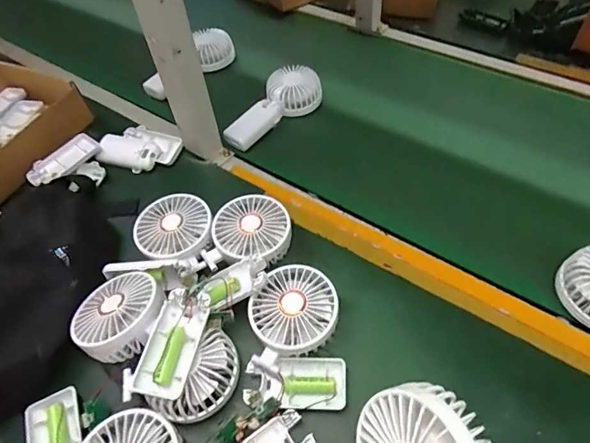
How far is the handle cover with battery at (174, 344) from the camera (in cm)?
39.4
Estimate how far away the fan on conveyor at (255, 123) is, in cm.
66.6
